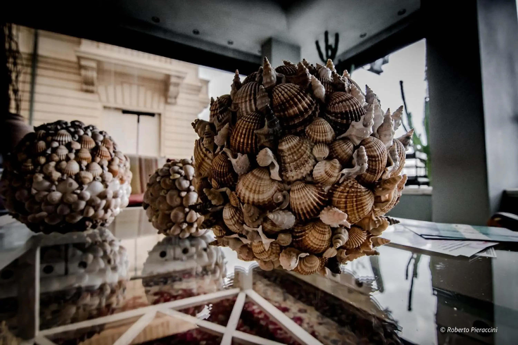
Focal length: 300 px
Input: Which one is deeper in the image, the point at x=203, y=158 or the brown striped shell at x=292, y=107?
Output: The point at x=203, y=158.
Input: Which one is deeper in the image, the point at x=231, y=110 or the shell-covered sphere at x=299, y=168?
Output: The point at x=231, y=110.
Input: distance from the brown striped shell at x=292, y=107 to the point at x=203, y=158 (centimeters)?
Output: 13.1cm.
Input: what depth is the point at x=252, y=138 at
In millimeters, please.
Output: 315mm.
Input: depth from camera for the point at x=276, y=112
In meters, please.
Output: 0.314m.
